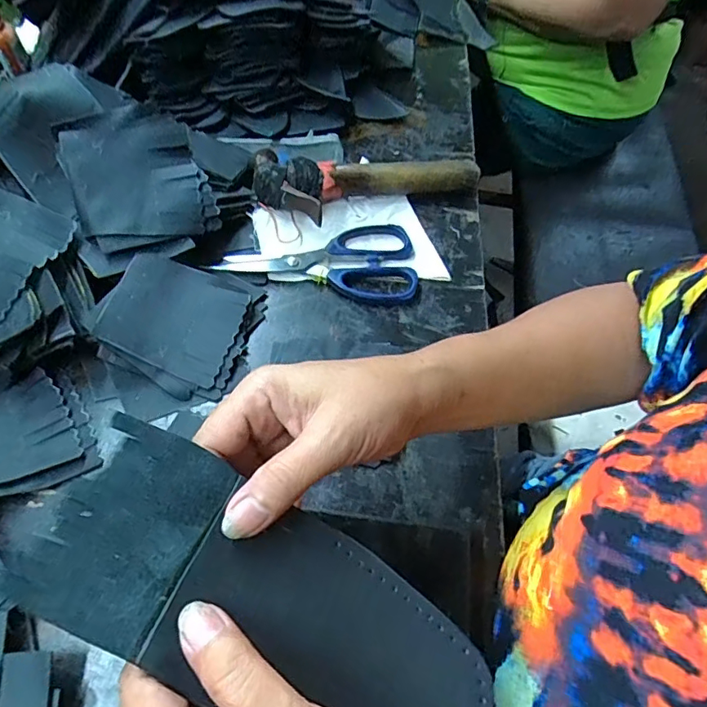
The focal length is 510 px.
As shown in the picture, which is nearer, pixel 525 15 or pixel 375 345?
pixel 375 345

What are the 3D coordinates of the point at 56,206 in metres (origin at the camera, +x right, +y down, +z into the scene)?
(-0.231, -0.114, 0.395)

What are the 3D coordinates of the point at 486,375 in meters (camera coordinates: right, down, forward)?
(0.076, 0.013, 0.290)

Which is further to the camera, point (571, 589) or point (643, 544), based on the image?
point (571, 589)

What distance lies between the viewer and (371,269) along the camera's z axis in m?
0.46

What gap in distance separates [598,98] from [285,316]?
670 mm

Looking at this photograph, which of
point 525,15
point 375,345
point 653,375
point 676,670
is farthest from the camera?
point 525,15

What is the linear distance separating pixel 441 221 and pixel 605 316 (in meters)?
0.21

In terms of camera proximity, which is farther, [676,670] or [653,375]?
[653,375]

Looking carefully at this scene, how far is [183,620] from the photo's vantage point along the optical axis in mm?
199

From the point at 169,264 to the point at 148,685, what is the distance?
1.011ft

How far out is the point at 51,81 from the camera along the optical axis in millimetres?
393

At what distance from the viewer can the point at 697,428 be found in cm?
21.2

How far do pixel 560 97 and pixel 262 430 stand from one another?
2.649ft

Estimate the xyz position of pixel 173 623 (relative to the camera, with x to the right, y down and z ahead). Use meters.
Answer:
(-0.070, 0.105, 0.198)

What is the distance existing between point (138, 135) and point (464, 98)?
38.3cm

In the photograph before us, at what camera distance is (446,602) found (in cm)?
30.3

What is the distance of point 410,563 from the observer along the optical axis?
0.32 metres

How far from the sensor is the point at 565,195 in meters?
0.85

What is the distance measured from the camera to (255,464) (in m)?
0.27

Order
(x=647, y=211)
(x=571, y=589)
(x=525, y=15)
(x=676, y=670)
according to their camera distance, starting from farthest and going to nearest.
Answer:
(x=647, y=211)
(x=525, y=15)
(x=571, y=589)
(x=676, y=670)

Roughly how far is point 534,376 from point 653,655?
15.3 cm

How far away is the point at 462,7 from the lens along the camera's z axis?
0.68 metres
